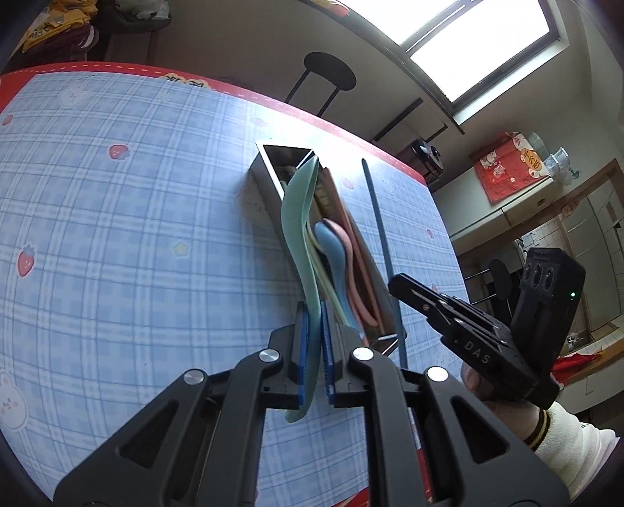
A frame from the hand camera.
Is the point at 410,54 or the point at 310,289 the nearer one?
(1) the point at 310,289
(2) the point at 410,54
(1) the point at 310,289
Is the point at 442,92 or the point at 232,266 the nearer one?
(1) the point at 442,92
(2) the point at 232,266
(2) the point at 232,266
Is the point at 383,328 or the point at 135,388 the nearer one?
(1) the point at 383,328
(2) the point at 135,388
(2) the point at 135,388
